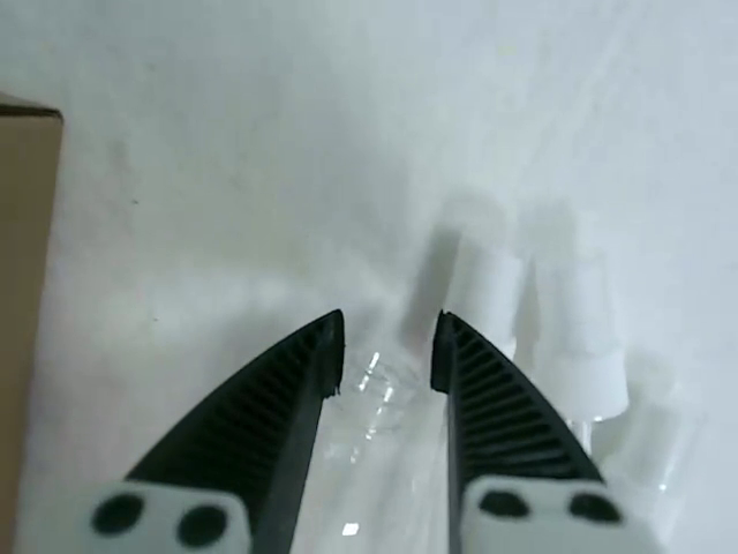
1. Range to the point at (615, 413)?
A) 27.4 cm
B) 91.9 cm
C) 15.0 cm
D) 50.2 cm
C)
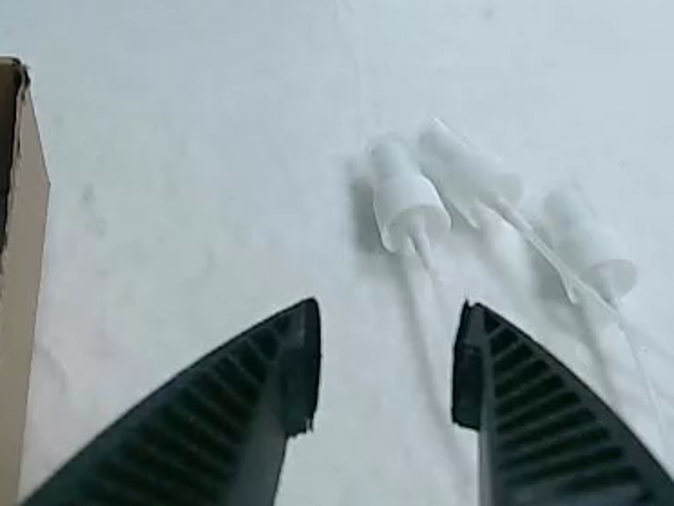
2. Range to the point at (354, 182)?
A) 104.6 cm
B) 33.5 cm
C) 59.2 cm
B)
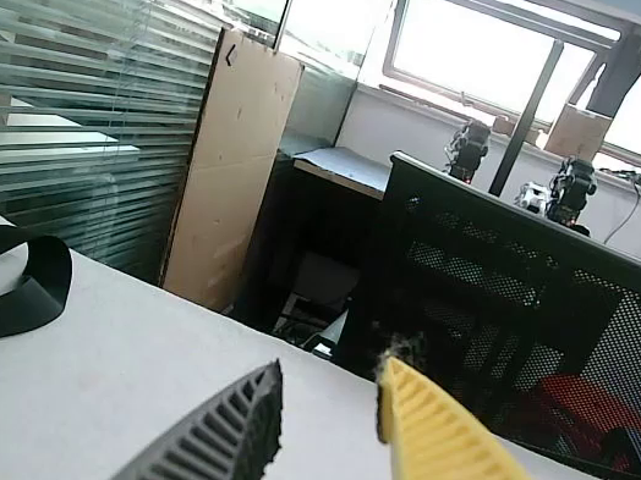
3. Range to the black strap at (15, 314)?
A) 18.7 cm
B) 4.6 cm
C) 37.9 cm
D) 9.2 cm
C)
